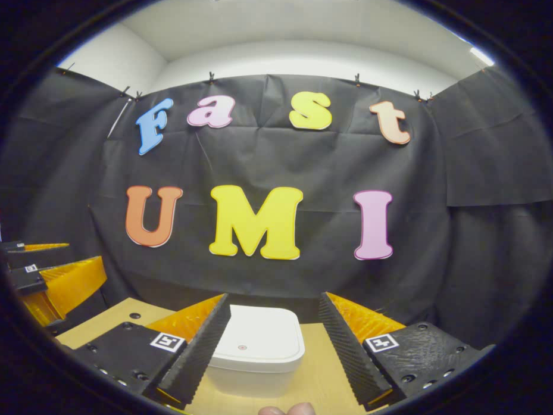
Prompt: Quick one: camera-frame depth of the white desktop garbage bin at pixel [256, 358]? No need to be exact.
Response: It's 0.22 metres away.

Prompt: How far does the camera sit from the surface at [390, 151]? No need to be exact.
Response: Close to 0.69 metres.

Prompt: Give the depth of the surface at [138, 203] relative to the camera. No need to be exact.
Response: Approximately 0.72 metres.

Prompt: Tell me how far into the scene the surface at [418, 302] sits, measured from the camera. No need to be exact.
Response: 0.60 metres or so.

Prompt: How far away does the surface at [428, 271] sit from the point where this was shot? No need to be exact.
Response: It's roughly 0.61 metres from the lens.

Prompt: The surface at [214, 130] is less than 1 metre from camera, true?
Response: yes

